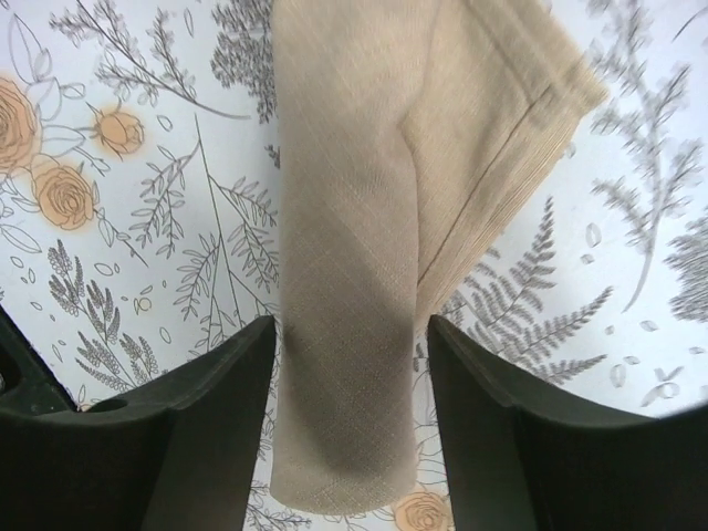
Query: From this vantage point, how far off is point 312,301? In inches, please.
Result: 5.6 in
Query: Which is the far one, point 218,227 or point 524,460?
Result: point 218,227
Query: Point 137,209 vs point 290,443, which is nearer the lens?
Result: point 290,443
Query: I'd like to know the distance between point 312,301 and point 158,368. In inches, please.
Result: 4.0 in
Query: For the log: distance between point 218,227 and point 524,460? In inches, please.
Result: 6.0 in
Query: Could you check which is nearer to the camera, point 158,368 or point 509,405?
Result: point 509,405
